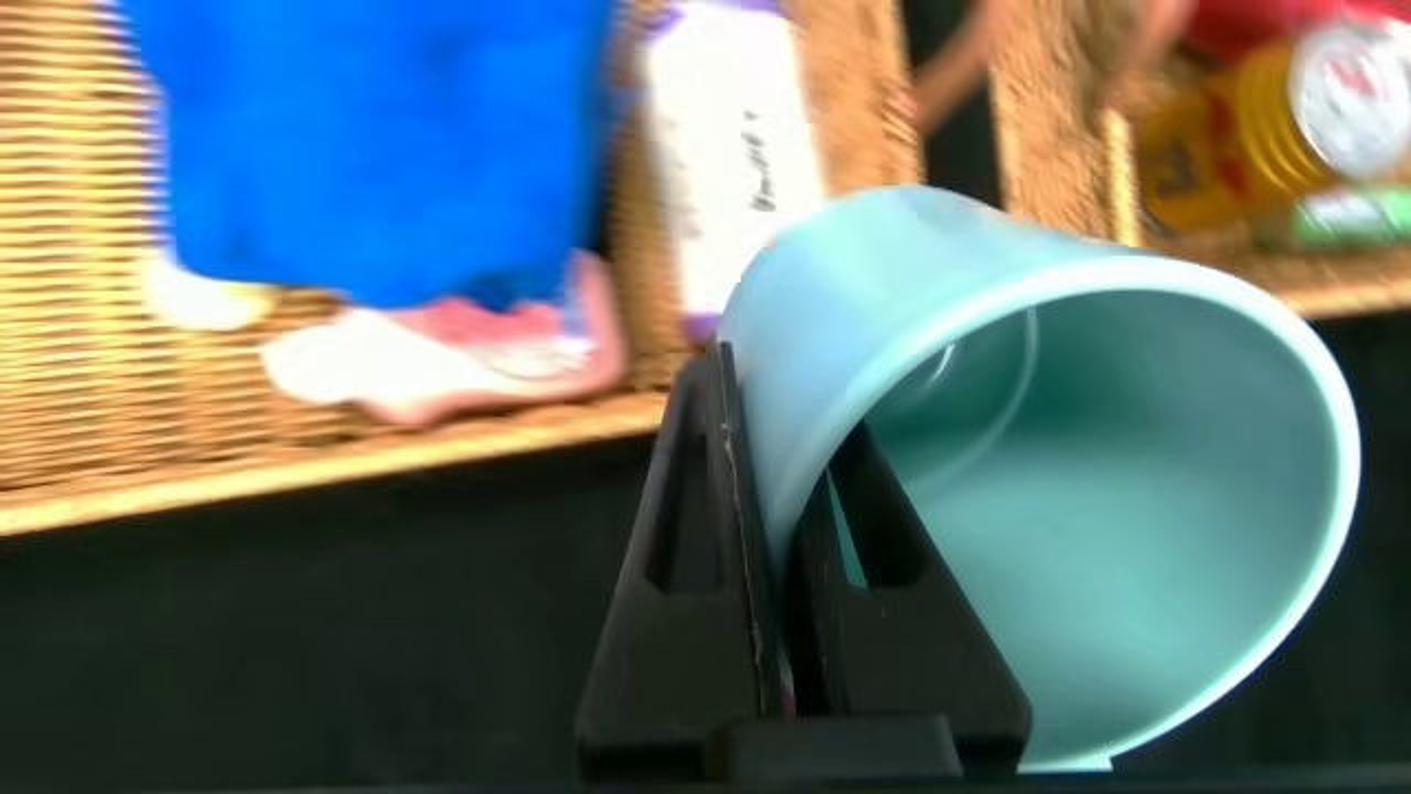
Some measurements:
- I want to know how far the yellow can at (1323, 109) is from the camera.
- 27.2 cm
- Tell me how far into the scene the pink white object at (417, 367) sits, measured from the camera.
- 24.9 cm
